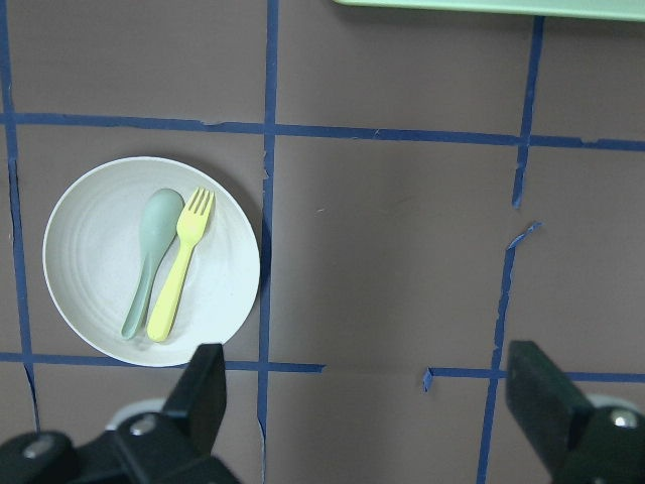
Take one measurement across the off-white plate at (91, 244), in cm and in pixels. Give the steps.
Physical size ≈ 19.8 cm
Edge pixels: (57, 309), (242, 212)
Apparent size = √((242 − 57)² + (309 − 212)²) = 209 px
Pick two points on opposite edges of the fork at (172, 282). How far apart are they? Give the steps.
Physical size ≈ 15.6 cm
Edge pixels: (155, 341), (202, 189)
Apparent size = √((202 − 155)² + (341 − 189)²) = 159 px
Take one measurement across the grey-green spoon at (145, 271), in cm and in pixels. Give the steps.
Physical size ≈ 15.1 cm
Edge pixels: (128, 338), (168, 189)
Apparent size = √((168 − 128)² + (338 − 189)²) = 154 px
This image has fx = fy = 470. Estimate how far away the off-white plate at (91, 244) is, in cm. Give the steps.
Depth = focal length × physical size ÷ apparent size = 470 × 19.8 ÷ 209 = 44.5 cm
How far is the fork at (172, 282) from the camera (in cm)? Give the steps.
Depth = focal length × physical size ÷ apparent size = 470 × 15.6 ÷ 159 = 46.1 cm
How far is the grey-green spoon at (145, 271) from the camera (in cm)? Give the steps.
Depth = focal length × physical size ÷ apparent size = 470 × 15.1 ÷ 154 = 46.1 cm
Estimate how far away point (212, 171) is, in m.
0.448
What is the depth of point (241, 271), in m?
0.461
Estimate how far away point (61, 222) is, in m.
0.441
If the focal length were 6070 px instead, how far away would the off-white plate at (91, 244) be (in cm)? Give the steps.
Depth = focal length × physical size ÷ apparent size = 6070 × 19.8 ÷ 209 = 575.1 cm
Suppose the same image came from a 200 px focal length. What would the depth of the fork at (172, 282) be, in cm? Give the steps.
Depth = focal length × physical size ÷ apparent size = 200 × 15.6 ÷ 159 = 19.6 cm
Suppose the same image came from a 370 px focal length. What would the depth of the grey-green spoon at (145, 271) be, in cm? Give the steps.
Depth = focal length × physical size ÷ apparent size = 370 × 15.1 ÷ 154 = 36.3 cm
